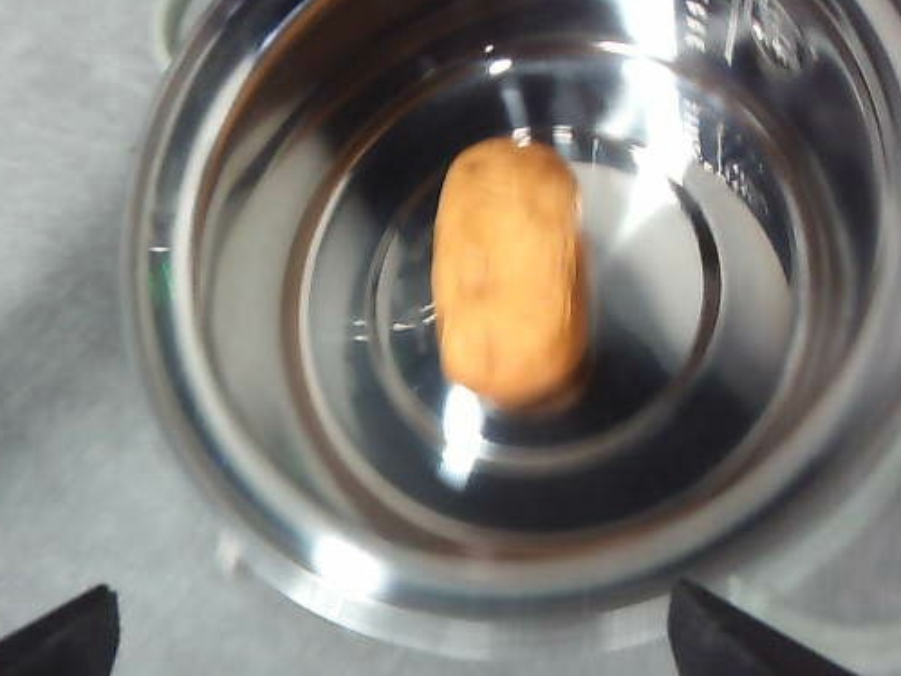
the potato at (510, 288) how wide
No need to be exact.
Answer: 5cm
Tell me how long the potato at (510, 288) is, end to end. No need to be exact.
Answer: 9cm
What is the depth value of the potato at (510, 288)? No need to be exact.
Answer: 26cm
